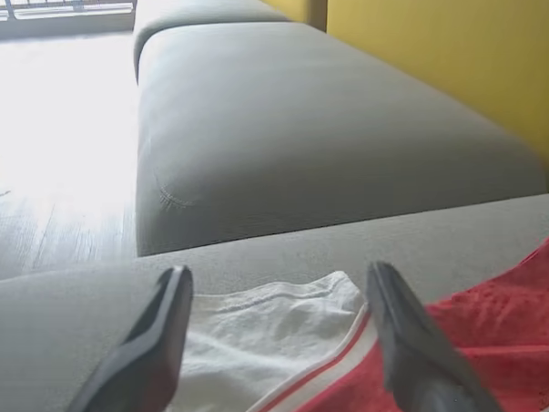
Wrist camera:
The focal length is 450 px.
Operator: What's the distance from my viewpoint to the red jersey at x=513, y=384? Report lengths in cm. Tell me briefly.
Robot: Estimated at 23.1cm.
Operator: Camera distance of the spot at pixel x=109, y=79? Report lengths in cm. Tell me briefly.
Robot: About 229.1cm from the camera.
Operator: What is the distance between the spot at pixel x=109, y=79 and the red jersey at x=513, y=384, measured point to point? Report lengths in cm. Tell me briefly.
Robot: Just about 238.5cm.
